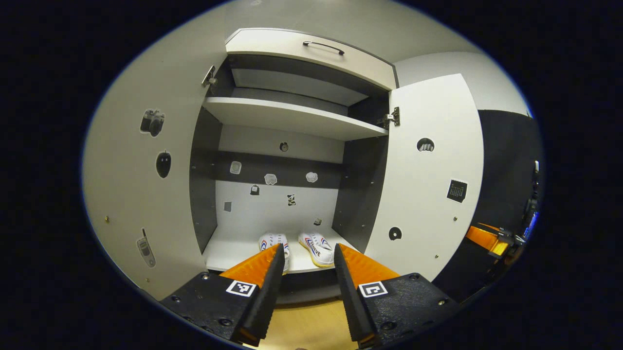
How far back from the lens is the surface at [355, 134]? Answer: 46.6 cm.
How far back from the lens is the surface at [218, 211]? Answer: 49.7 cm.
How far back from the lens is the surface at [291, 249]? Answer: 44.5 cm.
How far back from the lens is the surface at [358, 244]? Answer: 44.8 cm.
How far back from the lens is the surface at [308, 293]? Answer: 41.2 cm.
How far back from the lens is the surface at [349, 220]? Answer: 52.3 cm.
